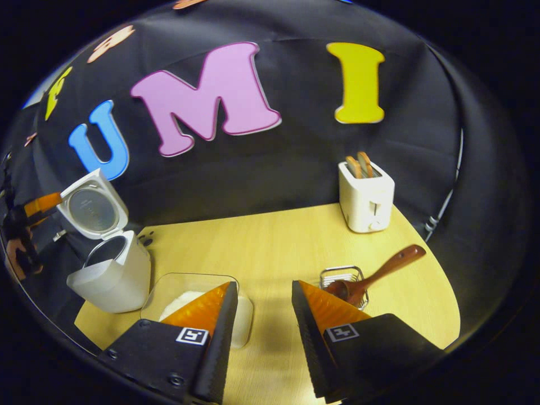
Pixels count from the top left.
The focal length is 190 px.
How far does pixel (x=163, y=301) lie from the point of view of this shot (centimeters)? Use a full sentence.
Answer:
In camera coordinates, pixel (x=163, y=301) has a depth of 30.4 cm.
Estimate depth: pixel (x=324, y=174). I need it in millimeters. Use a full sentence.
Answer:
Pixel (x=324, y=174) is at a depth of 574 mm.
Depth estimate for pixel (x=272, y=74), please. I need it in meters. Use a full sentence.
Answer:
Pixel (x=272, y=74) is at a depth of 0.336 m.
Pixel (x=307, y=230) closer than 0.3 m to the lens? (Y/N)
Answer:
N.
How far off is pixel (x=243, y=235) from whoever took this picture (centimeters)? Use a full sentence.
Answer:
Looking through the camera, pixel (x=243, y=235) is about 58.1 cm away.
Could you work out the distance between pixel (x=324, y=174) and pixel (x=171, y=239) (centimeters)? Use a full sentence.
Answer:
Pixel (x=324, y=174) and pixel (x=171, y=239) sit about 64.7 cm from each other.
